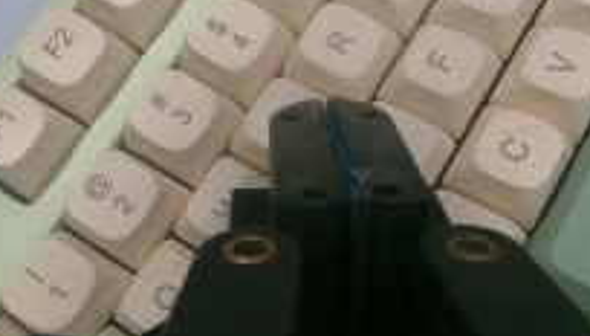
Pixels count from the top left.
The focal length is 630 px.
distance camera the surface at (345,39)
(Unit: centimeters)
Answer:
About 12.0 cm from the camera.
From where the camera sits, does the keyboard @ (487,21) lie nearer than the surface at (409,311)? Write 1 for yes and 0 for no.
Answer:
0
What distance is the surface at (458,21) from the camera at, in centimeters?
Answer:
Approximately 11.9 cm.
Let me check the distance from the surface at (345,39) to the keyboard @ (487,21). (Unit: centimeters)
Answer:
Straight line: 2.6 cm.
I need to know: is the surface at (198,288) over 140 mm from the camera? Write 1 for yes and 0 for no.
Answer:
0
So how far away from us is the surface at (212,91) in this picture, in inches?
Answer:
I'd say 4.6 in.
